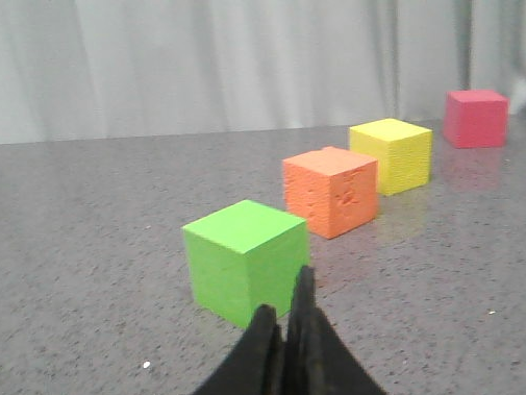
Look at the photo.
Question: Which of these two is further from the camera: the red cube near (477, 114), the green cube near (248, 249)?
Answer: red cube

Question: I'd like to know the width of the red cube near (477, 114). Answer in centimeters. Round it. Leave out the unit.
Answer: 8

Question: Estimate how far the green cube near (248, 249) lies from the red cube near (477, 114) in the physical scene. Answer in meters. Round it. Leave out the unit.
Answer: 0.44

